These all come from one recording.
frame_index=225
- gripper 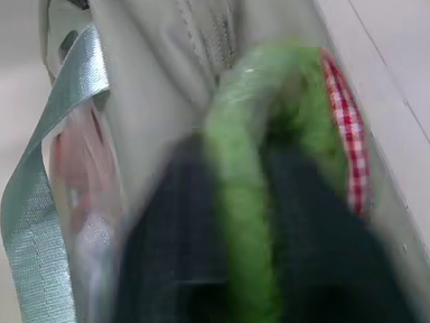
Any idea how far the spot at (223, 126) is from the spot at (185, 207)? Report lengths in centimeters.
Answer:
1.9cm.
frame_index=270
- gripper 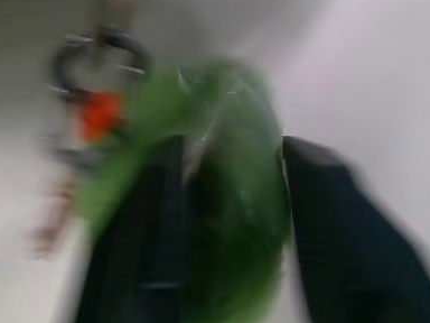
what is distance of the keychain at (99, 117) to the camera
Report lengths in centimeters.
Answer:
9.8cm.
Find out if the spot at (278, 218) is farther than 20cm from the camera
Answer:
No.
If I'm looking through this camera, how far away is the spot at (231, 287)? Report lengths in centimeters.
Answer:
8.4cm.
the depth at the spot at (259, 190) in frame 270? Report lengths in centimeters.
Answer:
8.8cm.
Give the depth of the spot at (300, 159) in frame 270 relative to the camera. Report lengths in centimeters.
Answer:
8.8cm.
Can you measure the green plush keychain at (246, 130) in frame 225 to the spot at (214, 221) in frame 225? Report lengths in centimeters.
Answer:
2.0cm.
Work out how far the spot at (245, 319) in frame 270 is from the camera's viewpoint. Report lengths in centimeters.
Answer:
8.6cm.
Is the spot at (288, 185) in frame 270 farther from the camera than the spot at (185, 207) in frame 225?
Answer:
Yes.
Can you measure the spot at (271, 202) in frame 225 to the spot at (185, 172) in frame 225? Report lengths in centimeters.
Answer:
1.4cm.
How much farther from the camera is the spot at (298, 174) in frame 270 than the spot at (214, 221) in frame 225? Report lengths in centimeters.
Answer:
2.1cm.
